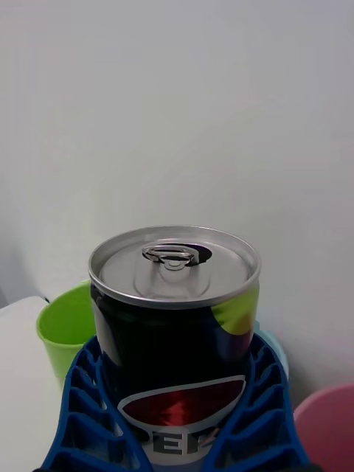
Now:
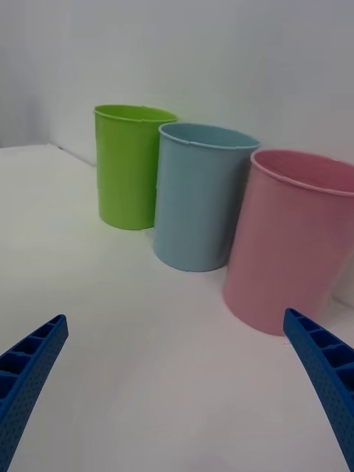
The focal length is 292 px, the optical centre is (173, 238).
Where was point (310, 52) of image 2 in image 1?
[325, 222]
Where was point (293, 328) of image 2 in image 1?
on the gripper
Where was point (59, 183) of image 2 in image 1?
[35, 371]
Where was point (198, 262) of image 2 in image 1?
out of view
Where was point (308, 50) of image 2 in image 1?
[321, 218]
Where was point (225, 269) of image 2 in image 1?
out of view
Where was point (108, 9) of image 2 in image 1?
[53, 170]
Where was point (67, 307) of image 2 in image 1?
out of view
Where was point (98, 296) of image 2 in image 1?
out of view
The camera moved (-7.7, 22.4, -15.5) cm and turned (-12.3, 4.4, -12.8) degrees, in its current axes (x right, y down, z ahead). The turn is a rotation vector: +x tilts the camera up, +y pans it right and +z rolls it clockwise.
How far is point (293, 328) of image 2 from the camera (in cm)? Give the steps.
Match in image 1: it moves with the camera, so can't triangulate
Estimated depth ≈ 13.0 cm
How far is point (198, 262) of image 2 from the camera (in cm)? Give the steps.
Match in image 1: out of view, so can't triangulate
Estimated depth ≈ 50.4 cm
